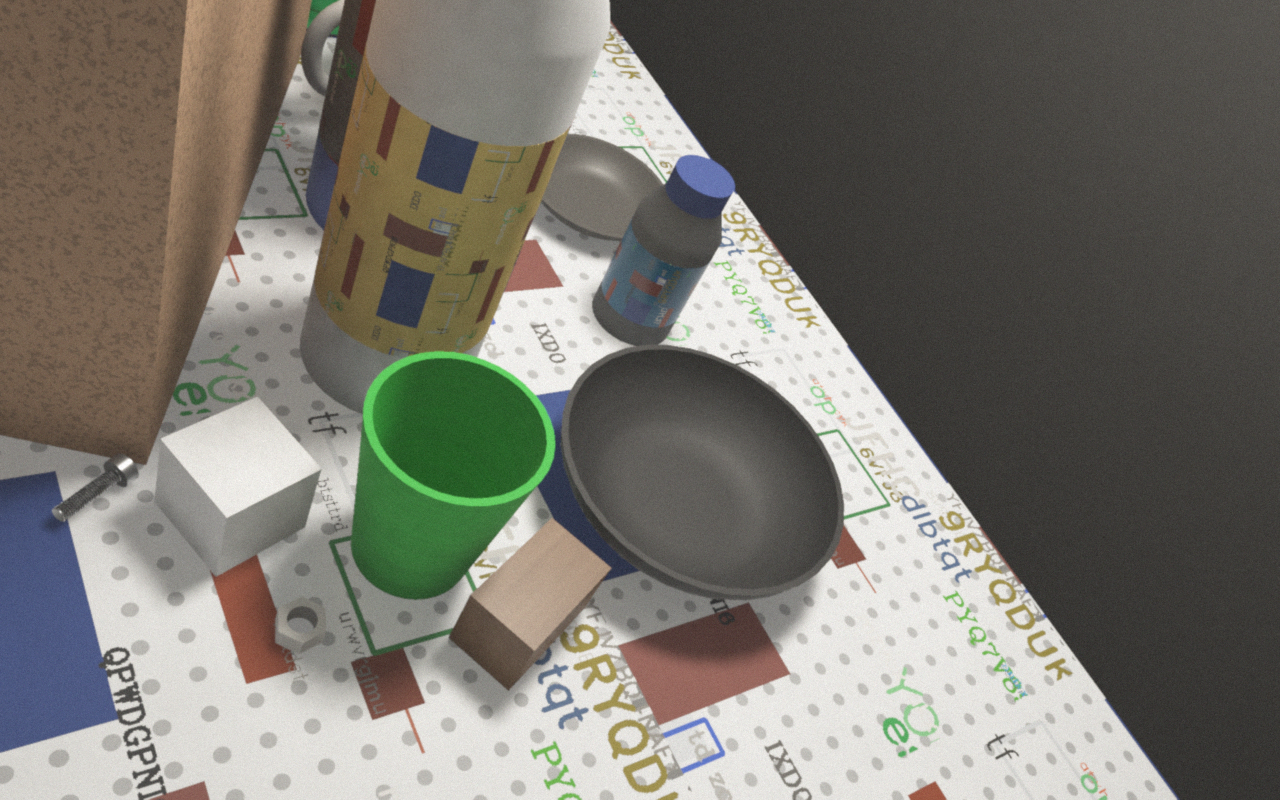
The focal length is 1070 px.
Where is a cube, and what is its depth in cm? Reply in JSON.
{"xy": [235, 484], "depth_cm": 36.6}
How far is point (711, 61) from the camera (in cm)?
105.3
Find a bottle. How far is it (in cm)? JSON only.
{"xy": [664, 253], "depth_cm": 50.4}
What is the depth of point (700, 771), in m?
0.41
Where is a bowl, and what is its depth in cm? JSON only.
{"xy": [700, 473], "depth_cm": 50.1}
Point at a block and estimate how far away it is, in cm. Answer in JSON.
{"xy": [528, 603], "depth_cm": 38.7}
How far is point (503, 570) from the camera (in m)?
0.39
